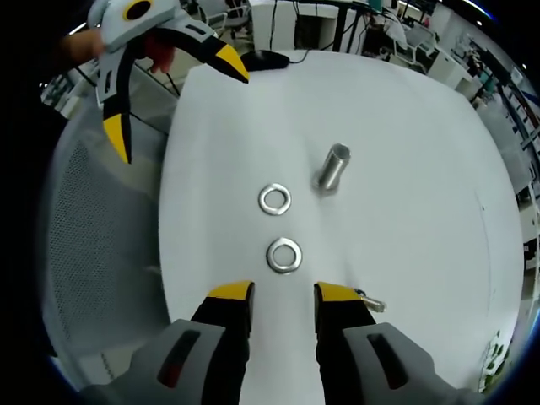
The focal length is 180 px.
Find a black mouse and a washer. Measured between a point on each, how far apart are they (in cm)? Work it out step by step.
Black mouse: pixel (256, 61), depth ~ 27.0 cm
Washer: pixel (280, 242), depth ~ 18.0 cm
Gap in the image plane ~ 33.1 cm
Depth gap = 27.0 - 18.0 = 9.0 cm
Total distance = sqrt(gap in the image plane**2 + depth gap**2) = sqrt(33.1**2 + 9.0**2) = 34.3 cm
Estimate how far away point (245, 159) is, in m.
0.214
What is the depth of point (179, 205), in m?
0.197
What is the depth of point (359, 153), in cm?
21.5
